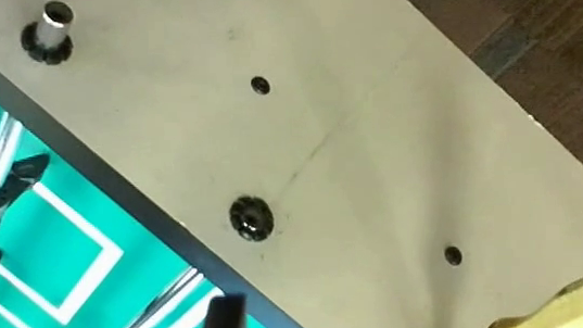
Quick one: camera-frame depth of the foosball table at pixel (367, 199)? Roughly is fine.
51cm.

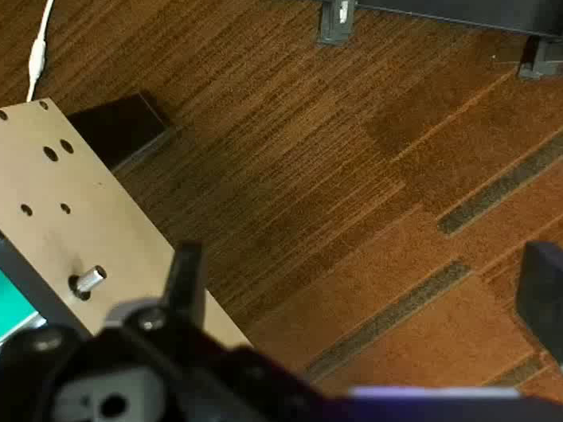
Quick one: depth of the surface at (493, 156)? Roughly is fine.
129cm.

